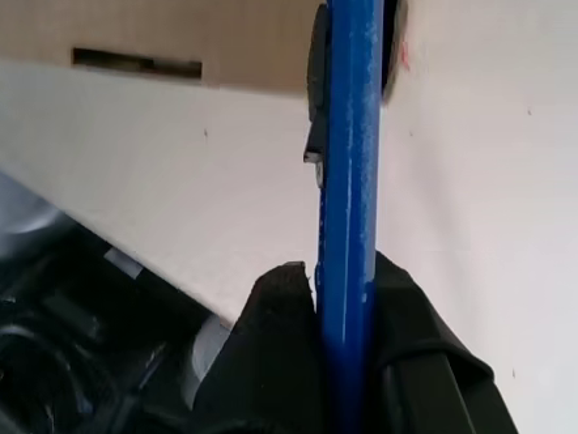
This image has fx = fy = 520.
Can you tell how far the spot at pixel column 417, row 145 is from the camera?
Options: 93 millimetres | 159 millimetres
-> 159 millimetres
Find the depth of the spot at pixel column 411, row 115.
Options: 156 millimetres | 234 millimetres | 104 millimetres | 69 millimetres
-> 156 millimetres
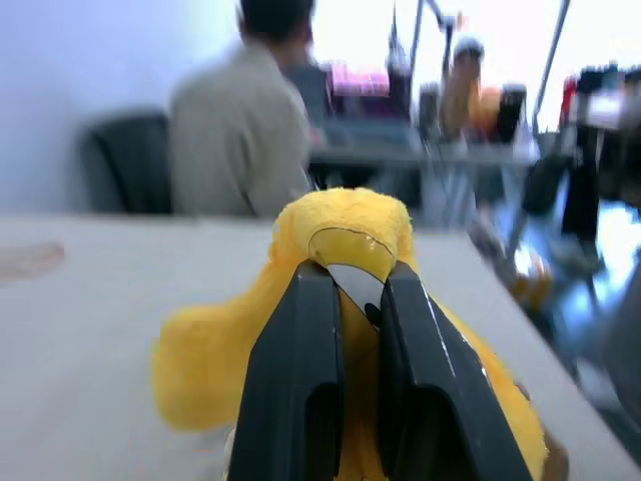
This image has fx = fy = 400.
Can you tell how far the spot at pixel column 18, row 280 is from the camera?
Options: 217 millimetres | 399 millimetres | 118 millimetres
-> 399 millimetres
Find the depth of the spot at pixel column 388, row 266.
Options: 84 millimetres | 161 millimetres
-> 84 millimetres
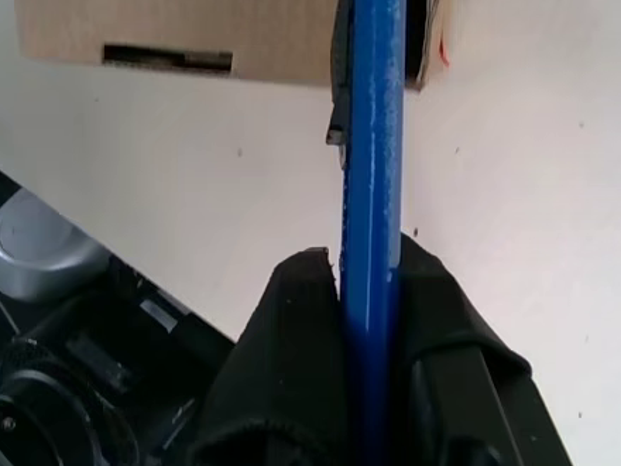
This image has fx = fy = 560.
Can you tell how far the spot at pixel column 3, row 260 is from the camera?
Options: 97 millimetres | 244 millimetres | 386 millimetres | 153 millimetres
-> 386 millimetres
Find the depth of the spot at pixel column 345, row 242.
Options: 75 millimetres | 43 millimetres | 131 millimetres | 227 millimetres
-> 75 millimetres
